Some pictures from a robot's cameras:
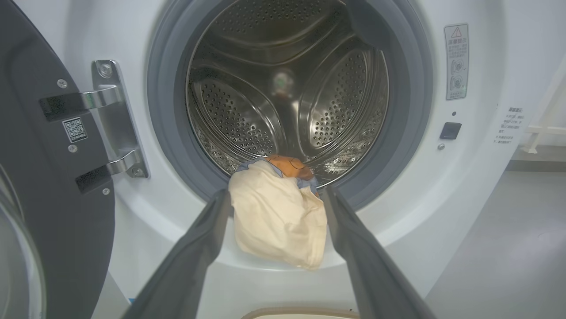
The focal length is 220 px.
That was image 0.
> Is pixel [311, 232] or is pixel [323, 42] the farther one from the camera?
pixel [323, 42]
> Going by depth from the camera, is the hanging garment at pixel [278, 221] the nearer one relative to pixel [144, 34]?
nope
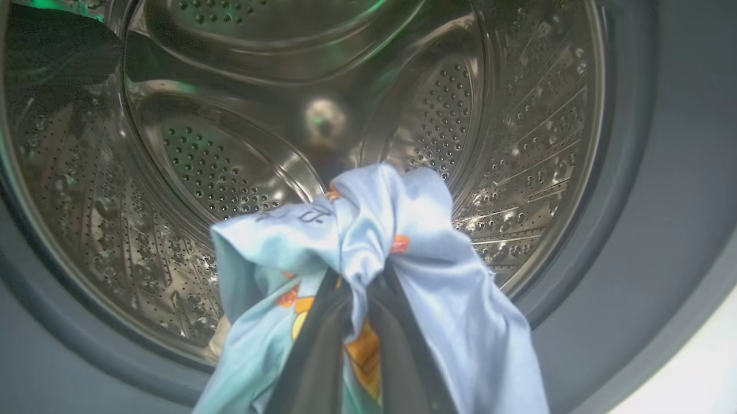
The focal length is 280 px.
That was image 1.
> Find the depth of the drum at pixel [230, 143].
~15.5 in
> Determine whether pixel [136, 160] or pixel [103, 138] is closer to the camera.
pixel [103, 138]
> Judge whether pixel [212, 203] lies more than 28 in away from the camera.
nope
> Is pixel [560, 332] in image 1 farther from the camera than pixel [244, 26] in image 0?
nope
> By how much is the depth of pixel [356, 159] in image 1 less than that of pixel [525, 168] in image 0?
32.5 in
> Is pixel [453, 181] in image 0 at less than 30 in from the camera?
yep
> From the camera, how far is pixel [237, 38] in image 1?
~13.1 in
